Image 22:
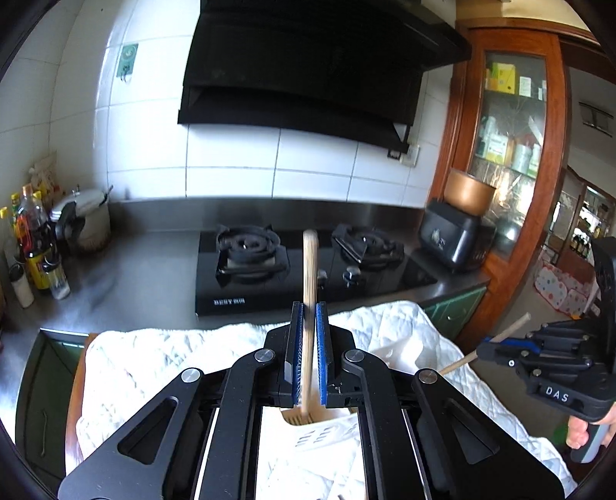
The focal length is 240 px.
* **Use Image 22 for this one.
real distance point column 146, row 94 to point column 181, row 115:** 19.5 cm
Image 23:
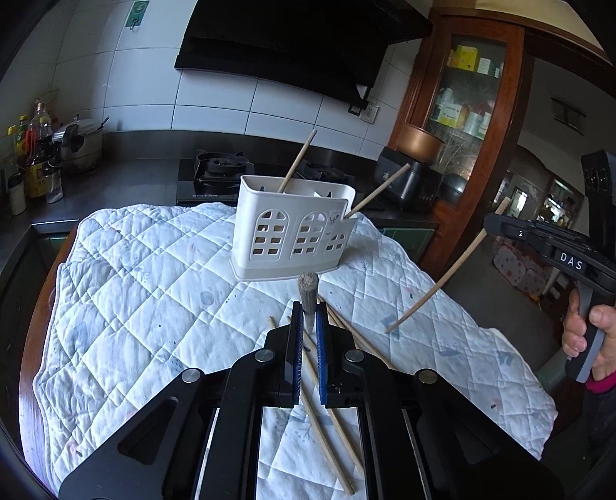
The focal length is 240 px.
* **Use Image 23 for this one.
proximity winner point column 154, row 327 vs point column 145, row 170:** Point column 154, row 327
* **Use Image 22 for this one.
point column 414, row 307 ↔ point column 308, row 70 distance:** 78.1 cm
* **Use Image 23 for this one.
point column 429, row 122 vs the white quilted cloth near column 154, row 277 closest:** The white quilted cloth near column 154, row 277
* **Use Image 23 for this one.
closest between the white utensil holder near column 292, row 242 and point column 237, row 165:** The white utensil holder near column 292, row 242
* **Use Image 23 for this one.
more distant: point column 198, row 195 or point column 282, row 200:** Point column 198, row 195
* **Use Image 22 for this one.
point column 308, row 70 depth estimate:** 61.2 cm
